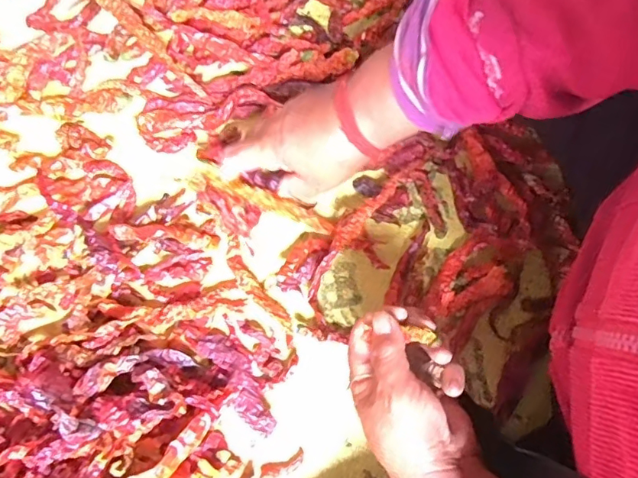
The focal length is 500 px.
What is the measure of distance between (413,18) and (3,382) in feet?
1.160

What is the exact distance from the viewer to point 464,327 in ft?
1.358

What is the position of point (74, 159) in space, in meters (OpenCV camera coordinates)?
(-0.189, -0.062, 0.392)

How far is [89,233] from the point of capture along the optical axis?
0.370 meters

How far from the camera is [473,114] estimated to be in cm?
28.4

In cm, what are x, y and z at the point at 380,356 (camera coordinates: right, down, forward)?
(3.7, 7.0, 29.9)

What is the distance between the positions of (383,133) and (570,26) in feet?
0.379

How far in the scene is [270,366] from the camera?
1.280 ft

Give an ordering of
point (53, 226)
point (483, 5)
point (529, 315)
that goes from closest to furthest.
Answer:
point (483, 5) → point (53, 226) → point (529, 315)

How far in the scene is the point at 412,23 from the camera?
0.905 feet

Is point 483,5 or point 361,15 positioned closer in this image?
point 483,5

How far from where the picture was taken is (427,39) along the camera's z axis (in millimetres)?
265

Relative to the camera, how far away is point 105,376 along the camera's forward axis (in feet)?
1.141

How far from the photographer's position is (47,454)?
319 millimetres

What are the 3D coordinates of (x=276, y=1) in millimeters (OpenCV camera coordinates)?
(-37, -208, 439)

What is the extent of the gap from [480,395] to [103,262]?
1.025 ft

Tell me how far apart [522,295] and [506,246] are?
4.9 cm

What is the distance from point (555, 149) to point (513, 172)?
3.9cm

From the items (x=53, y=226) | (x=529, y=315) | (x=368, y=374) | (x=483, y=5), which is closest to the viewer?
(x=483, y=5)

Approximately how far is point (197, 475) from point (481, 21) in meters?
0.347

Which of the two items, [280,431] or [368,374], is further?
[280,431]

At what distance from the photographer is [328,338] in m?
0.397

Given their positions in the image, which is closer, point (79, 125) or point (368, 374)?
point (368, 374)
